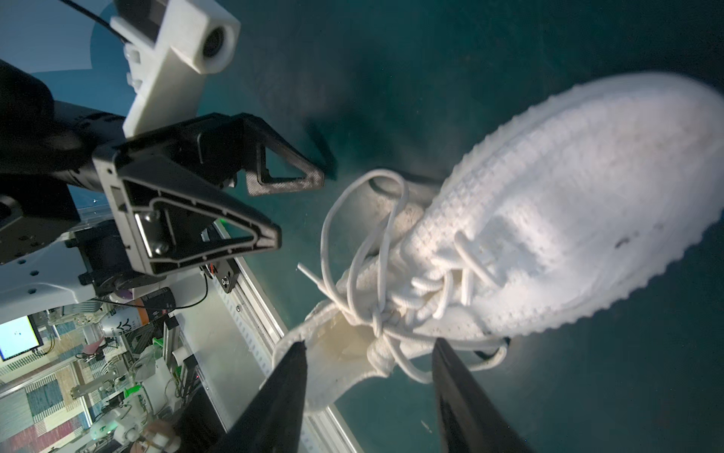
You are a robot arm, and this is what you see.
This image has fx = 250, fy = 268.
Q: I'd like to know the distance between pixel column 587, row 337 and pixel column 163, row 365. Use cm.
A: approximately 117.4 centimeters
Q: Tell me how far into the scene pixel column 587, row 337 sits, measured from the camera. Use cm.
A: approximately 14.0 centimeters
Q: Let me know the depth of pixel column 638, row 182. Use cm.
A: approximately 9.4 centimeters
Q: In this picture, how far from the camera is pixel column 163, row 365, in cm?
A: approximately 86.6 centimeters
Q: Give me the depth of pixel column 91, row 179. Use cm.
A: approximately 15.7 centimeters
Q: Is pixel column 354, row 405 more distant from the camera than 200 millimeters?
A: yes
